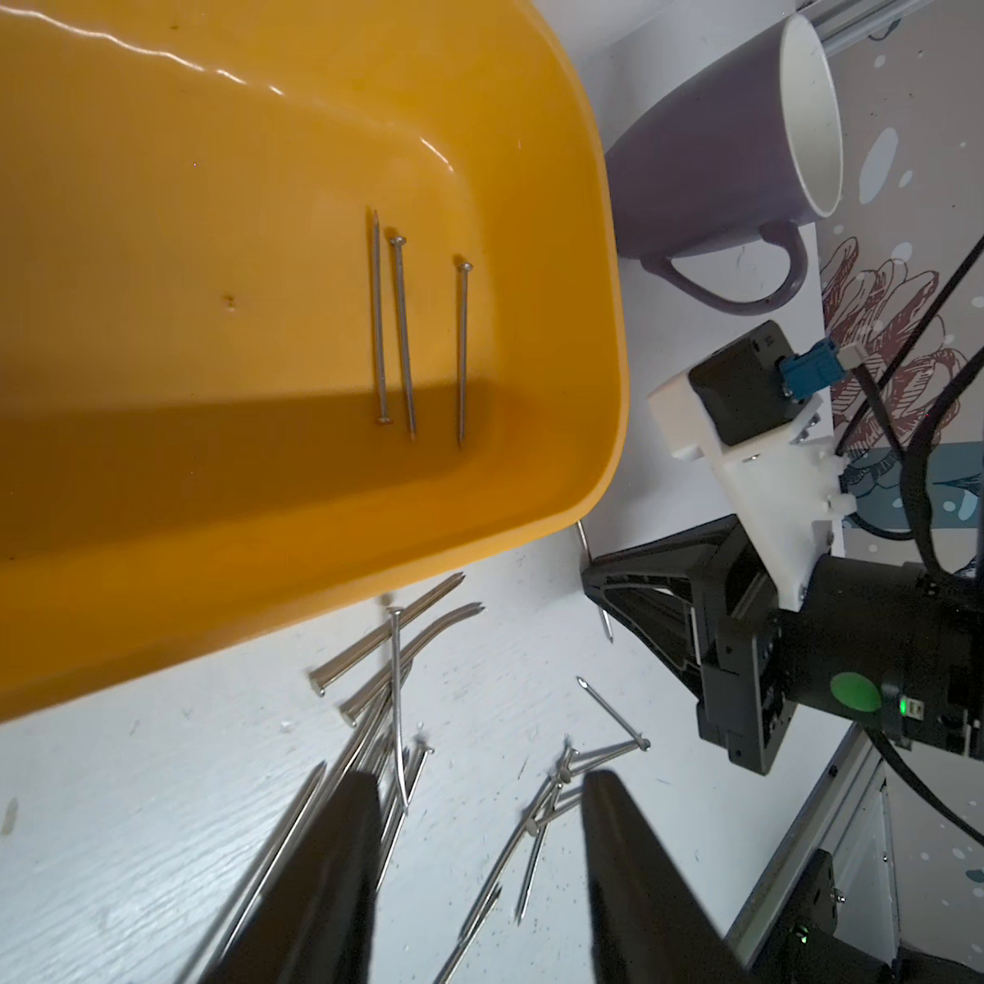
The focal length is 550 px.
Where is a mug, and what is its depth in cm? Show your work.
Location: (722, 169)
Edges: (680, 86), (805, 274)
Span in the image = sqrt((805 - 680)**2 + (274 - 86)**2) = 226 px
True span ~ 10.3 cm
Depth = focal length * true span / span in the image = 550 * 10.3 / 226 = 25.1 cm
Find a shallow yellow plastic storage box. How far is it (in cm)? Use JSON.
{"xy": [56, 466], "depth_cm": 14.4}
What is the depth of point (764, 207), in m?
0.25
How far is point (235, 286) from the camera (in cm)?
17.6
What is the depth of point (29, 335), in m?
0.14
